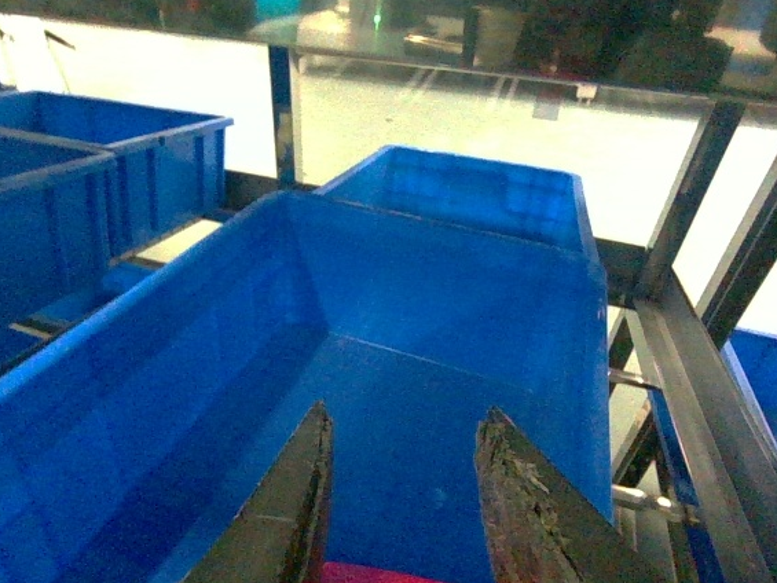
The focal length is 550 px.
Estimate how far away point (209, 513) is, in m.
0.424
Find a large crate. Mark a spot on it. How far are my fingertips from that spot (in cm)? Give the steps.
Where the fingertips would meet: at (401, 423), depth ≈ 10.1 cm
Large crate: at (508, 198), depth ≈ 92.8 cm
Ahead = object depth - fingertip depth = 92.8 - 10.1 = 82.7 cm
Right of the fingertips ≈ 25.3 cm
Down from the fingertips ≈ -19.2 cm
Straight-line distance = √(ahead² + right² + down²) = √(82.7² + 25.3² + (-19.2)²) = 88.6 cm
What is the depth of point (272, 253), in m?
0.573
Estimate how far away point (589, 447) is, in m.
0.312
